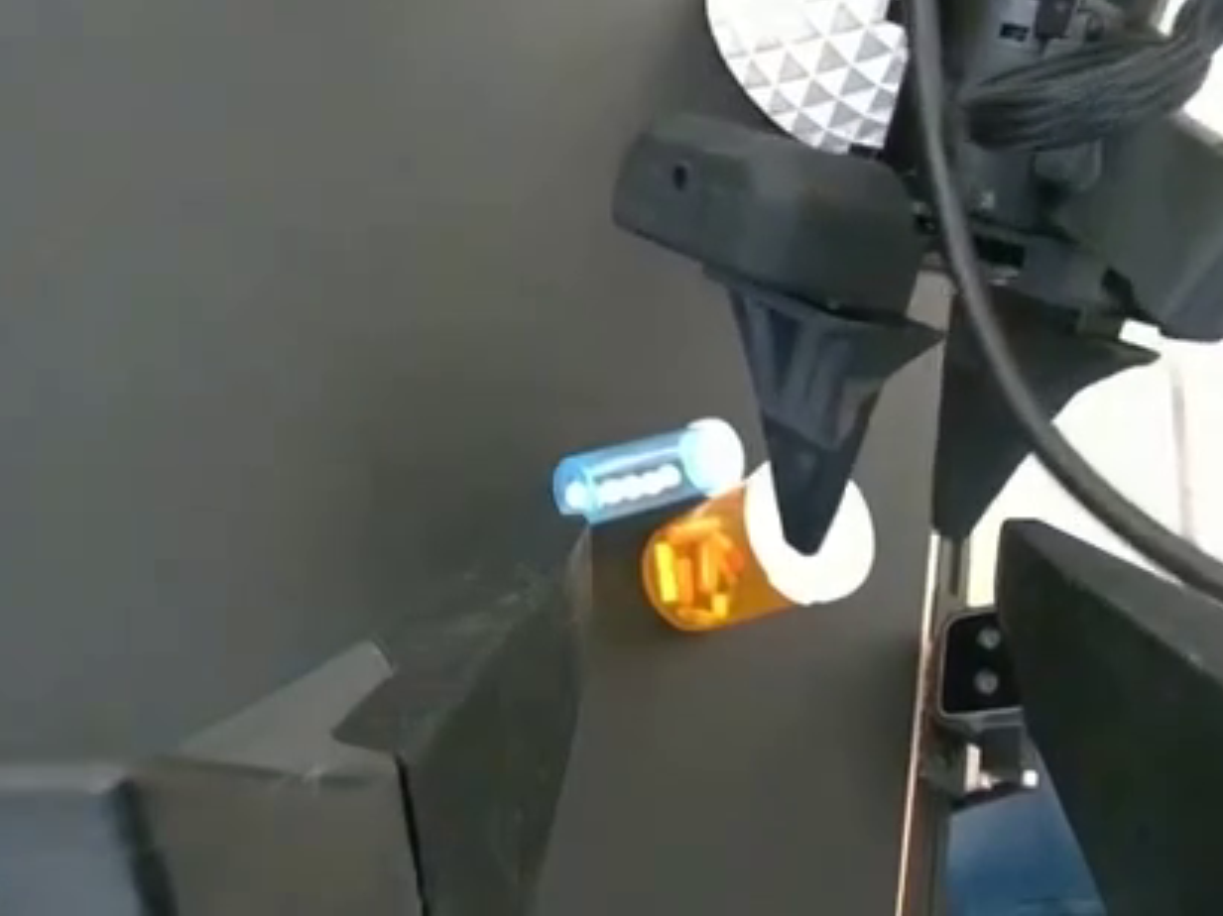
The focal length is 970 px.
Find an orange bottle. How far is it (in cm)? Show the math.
Location: (724, 572)
Edges: (741, 486), (772, 613)
Size in the image = √((772 - 741)² + (613 - 486)²) = 131 px
Physical size ≈ 3.8 cm
Distance from the camera = focal length × physical size / size in the image = 970 × 3.8 / 131 = 28.1 cm
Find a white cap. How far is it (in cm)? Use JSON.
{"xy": [816, 578], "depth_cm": 27.6}
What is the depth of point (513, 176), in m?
0.351
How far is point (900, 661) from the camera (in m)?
0.376
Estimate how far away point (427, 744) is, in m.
0.061
